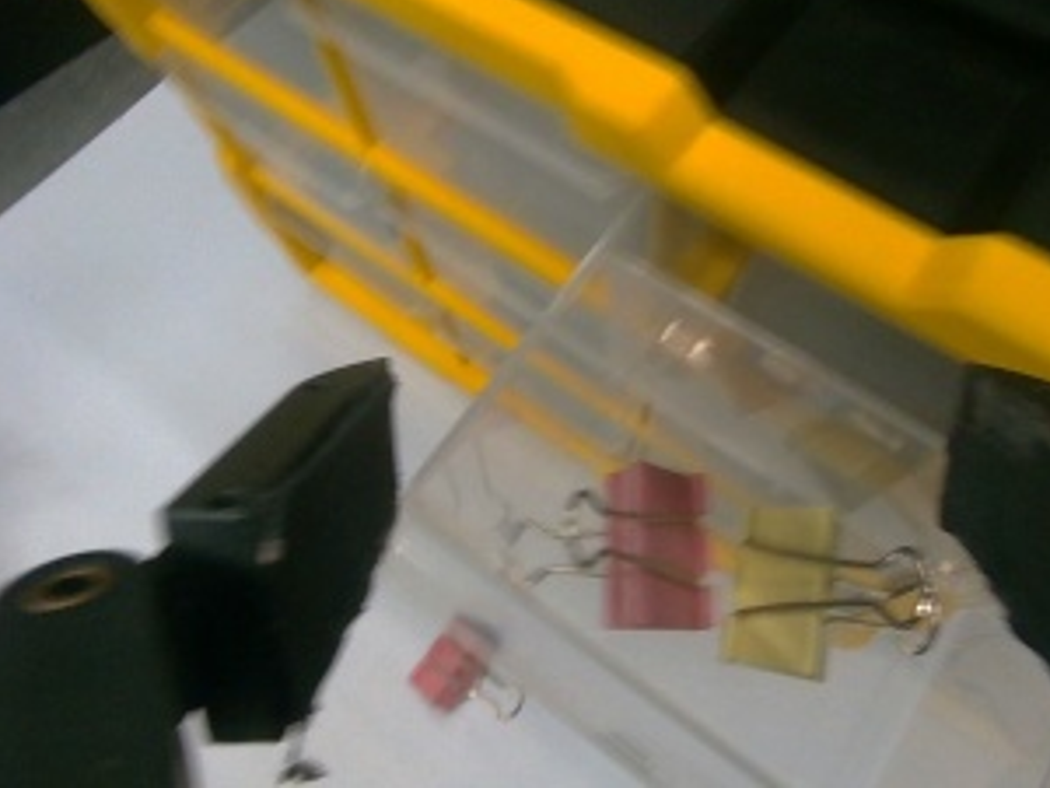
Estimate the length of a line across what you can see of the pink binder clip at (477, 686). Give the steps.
Real size ≈ 5.4 cm
Edges: (435, 644), (509, 718)
Apparent size = √((509 − 435)² + (718 − 644)²) = 105 px
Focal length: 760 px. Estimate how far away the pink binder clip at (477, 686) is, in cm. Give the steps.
Depth = focal length × real size ÷ apparent size = 760 × 5.4 ÷ 105 = 39.1 cm
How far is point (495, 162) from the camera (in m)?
0.220
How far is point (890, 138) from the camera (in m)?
0.153
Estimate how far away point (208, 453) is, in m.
0.456
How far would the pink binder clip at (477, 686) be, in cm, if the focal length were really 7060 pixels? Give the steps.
Depth = focal length × real size ÷ apparent size = 7060 × 5.4 ÷ 105 = 363.1 cm
